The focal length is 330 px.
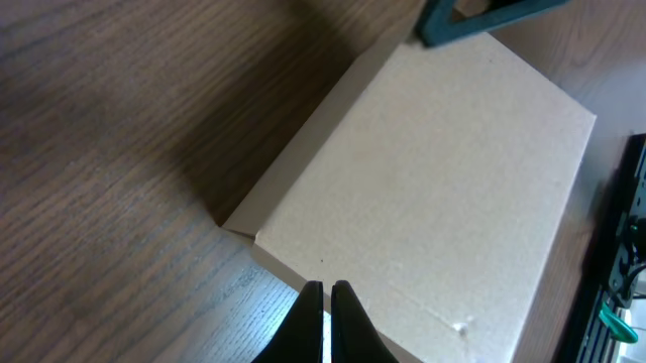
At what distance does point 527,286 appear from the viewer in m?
0.17

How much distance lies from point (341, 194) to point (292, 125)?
0.405 ft

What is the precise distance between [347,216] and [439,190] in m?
0.05

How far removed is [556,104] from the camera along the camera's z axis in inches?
8.39

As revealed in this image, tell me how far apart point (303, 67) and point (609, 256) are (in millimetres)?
492

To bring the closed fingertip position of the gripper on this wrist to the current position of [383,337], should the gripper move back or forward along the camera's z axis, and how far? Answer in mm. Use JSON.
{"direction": "forward", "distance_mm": 52}

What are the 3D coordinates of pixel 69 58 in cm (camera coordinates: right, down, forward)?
(-15.7, -7.5, 19.8)

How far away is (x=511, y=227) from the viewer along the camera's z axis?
0.18 meters

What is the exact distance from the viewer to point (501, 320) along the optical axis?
6.36 inches

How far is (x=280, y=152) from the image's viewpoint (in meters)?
0.26

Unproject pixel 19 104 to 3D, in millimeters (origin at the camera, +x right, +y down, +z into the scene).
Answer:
(-175, -45, 186)

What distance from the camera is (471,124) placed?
18.9 cm

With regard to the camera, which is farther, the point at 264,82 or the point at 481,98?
the point at 264,82

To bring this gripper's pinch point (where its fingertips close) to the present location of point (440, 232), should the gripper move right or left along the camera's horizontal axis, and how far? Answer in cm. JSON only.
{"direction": "right", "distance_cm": 5.9}

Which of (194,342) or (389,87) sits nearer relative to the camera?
(389,87)

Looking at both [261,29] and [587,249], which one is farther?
[587,249]

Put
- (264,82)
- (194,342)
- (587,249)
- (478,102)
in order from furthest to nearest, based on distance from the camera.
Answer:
(587,249)
(264,82)
(194,342)
(478,102)

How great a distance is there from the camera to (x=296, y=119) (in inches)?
10.56

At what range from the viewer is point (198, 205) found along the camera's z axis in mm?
227

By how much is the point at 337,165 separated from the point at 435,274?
0.233 ft

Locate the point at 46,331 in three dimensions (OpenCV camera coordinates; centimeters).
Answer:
(-15.7, 8.4, 18.3)

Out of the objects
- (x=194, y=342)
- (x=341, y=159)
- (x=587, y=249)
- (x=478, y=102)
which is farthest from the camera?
(x=587, y=249)

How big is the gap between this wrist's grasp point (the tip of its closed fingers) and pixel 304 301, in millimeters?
18

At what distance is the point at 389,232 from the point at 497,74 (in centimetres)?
12.6

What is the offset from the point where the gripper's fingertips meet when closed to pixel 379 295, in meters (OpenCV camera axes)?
(0.025, 0.018, 0.055)

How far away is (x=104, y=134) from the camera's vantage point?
0.669 ft

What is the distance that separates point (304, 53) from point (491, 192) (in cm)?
18.3
